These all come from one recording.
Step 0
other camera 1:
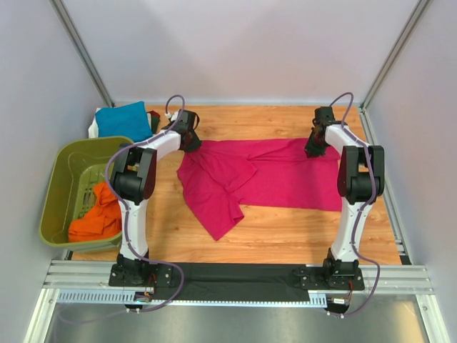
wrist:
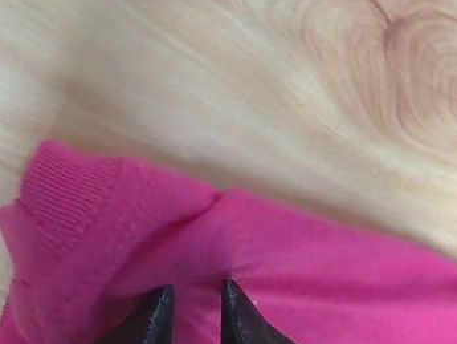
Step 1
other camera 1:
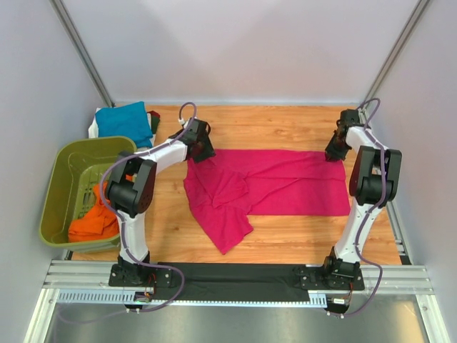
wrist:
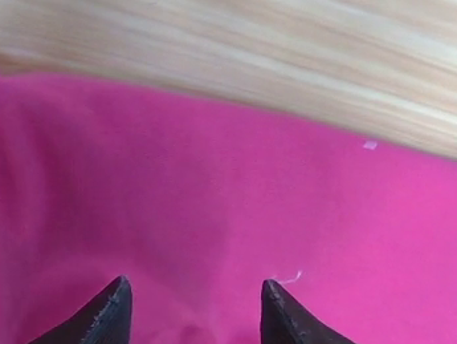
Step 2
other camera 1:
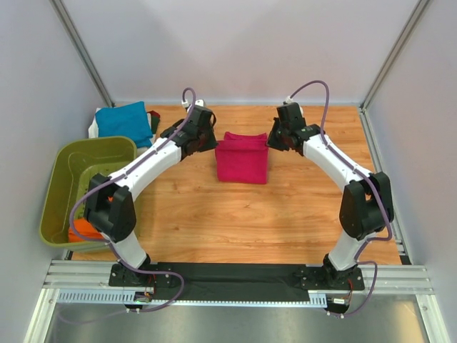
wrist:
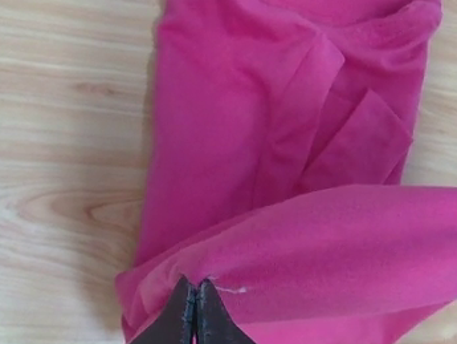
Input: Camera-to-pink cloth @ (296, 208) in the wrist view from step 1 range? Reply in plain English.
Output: Looking through the camera, the pink cloth @ (296, 208) in the wrist view from step 1 is about 0.181 meters away.
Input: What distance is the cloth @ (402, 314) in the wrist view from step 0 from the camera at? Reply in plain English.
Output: The distance from the camera to the cloth @ (402, 314) in the wrist view from step 0 is 0.182 meters.
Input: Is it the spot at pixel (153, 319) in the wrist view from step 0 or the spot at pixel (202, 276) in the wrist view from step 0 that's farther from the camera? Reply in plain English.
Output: In terms of distance to the camera, between the spot at pixel (153, 319) in the wrist view from step 0 and the spot at pixel (202, 276) in the wrist view from step 0 the larger belongs to the spot at pixel (202, 276) in the wrist view from step 0.
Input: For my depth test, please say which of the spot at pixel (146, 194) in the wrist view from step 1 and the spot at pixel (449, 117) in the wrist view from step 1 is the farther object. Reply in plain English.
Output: Between the spot at pixel (146, 194) in the wrist view from step 1 and the spot at pixel (449, 117) in the wrist view from step 1, the one lying at greater depth is the spot at pixel (449, 117) in the wrist view from step 1.
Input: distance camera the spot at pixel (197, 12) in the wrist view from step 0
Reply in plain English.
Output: The spot at pixel (197, 12) in the wrist view from step 0 sits 0.138 meters from the camera.
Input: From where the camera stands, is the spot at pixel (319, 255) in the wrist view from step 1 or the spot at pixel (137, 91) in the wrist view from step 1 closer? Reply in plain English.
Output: Looking at the spot at pixel (319, 255) in the wrist view from step 1 and the spot at pixel (137, 91) in the wrist view from step 1, the camera sits closer to the spot at pixel (137, 91) in the wrist view from step 1.
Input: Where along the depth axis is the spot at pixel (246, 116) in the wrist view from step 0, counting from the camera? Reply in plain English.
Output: The depth of the spot at pixel (246, 116) in the wrist view from step 0 is 0.148 meters.
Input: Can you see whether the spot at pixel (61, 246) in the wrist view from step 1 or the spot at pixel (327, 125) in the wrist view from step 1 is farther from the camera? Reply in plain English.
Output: Seen from the camera, of the spot at pixel (61, 246) in the wrist view from step 1 and the spot at pixel (327, 125) in the wrist view from step 1 the further one is the spot at pixel (327, 125) in the wrist view from step 1.
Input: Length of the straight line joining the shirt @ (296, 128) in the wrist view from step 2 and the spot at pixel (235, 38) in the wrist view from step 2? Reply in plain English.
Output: From the shirt @ (296, 128) in the wrist view from step 2 to the spot at pixel (235, 38) in the wrist view from step 2 it is 0.062 meters.
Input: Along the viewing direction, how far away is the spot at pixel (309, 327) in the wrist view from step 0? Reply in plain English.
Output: From where the picture was taken, the spot at pixel (309, 327) in the wrist view from step 0 is about 0.169 meters away.
